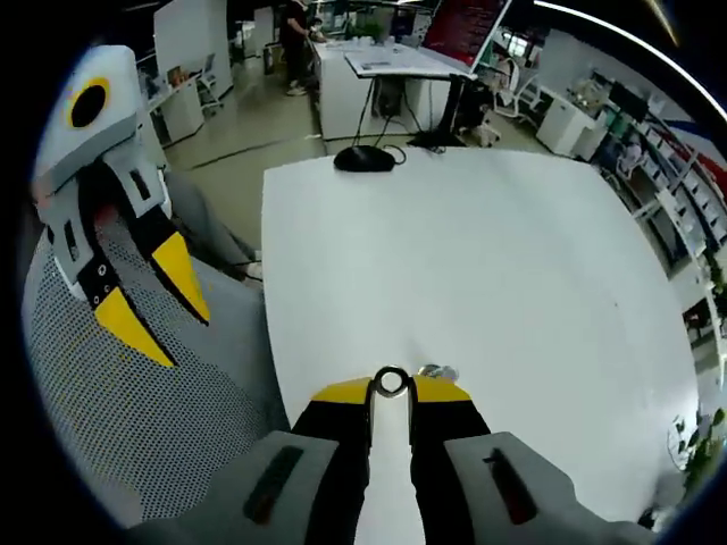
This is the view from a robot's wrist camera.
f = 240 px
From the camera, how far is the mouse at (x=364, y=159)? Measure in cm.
40.5 centimetres.
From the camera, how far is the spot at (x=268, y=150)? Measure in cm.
194.8 centimetres.
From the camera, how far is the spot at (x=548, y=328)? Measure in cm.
28.4 centimetres.
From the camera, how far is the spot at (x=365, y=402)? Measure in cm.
8.3 centimetres.
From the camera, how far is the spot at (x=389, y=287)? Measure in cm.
30.0 centimetres.
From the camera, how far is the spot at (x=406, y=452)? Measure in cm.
20.0 centimetres.
